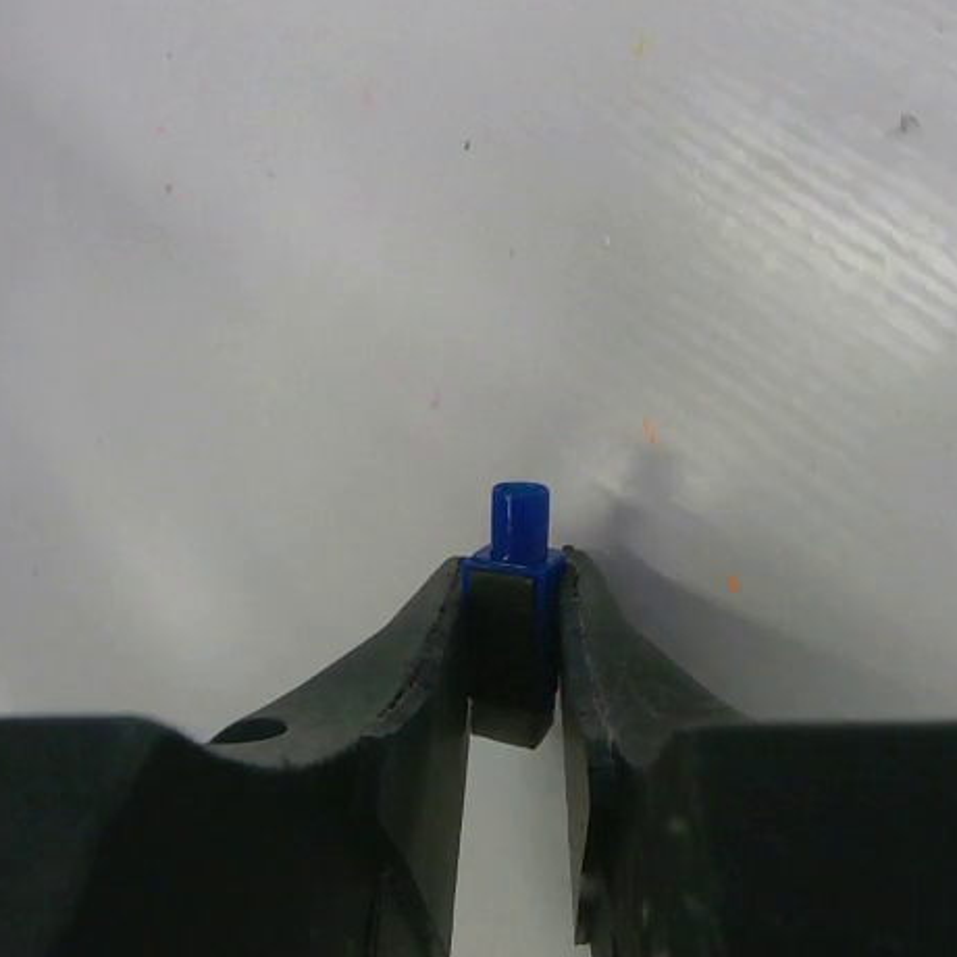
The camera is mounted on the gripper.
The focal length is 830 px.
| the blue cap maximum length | 0.012 meters. |
